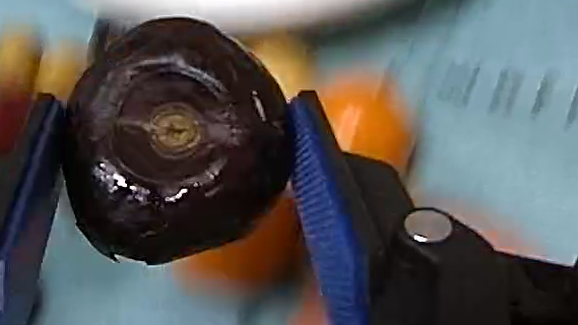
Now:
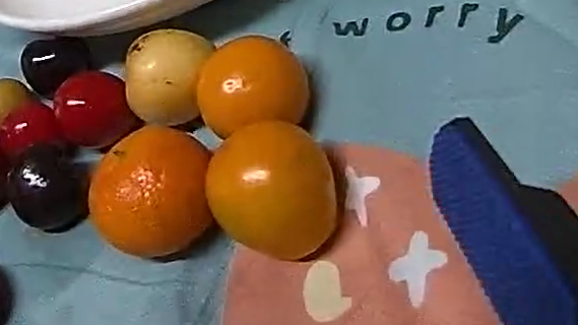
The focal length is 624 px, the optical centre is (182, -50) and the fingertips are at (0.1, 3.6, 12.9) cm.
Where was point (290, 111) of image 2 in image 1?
[394, 151]
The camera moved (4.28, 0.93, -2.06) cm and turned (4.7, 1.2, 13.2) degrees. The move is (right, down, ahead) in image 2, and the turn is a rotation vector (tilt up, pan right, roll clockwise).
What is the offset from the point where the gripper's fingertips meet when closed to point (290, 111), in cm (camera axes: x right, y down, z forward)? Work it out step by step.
In image 1: (394, 151)
Lens distortion: too large to triangulate
Depth ≈ 19.4 cm
Right of the camera ≈ 3.5 cm
Down from the camera ≈ 5.2 cm
Offset = (right, down, depth) - fingertips = (3.5, 5.2, 19.4) - (0.1, 3.6, 12.9) = (3.4, 1.6, 6.5) cm
Between the fingers? no
